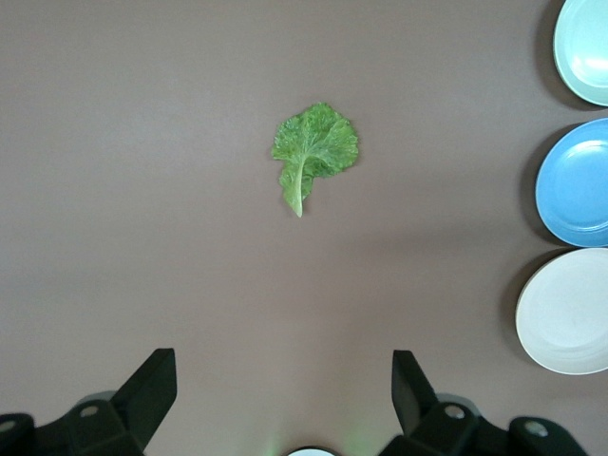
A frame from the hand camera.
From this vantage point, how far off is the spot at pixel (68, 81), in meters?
0.564 meters.
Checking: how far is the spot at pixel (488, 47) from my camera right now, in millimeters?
540 millimeters.
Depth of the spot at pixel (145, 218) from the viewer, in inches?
24.0 inches.
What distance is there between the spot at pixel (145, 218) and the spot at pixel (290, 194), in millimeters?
246 millimeters.
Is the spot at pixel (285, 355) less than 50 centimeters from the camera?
No.
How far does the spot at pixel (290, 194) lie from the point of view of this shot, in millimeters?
582 millimeters.
